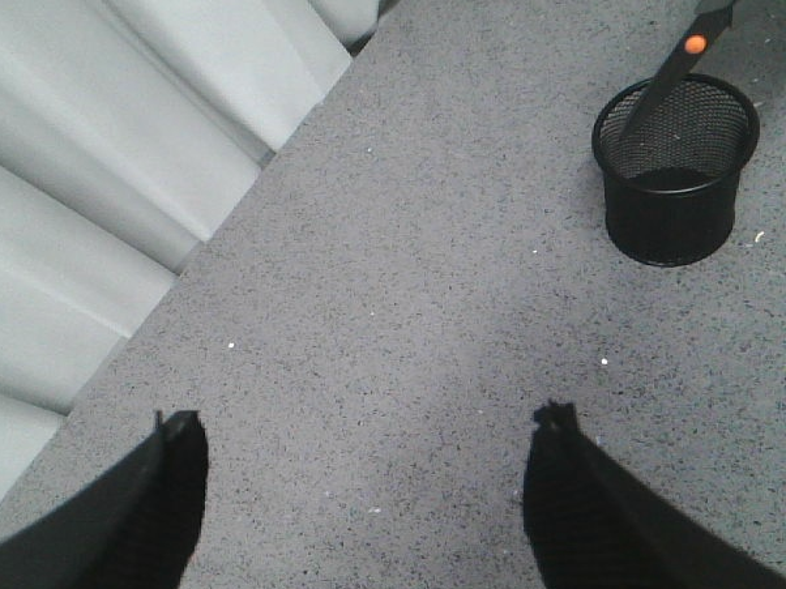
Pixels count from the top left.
Ignoring sideways offset, the scissors seen at [714, 9] are ahead of the fingertips along the approach axis by 25 centimeters.
With respect to the fingers, the scissors seen at [714, 9] are located on the right.
In tool coordinates, the vertical delta from the gripper's pointing axis to the scissors seen at [714, 9] is 8 centimeters up.
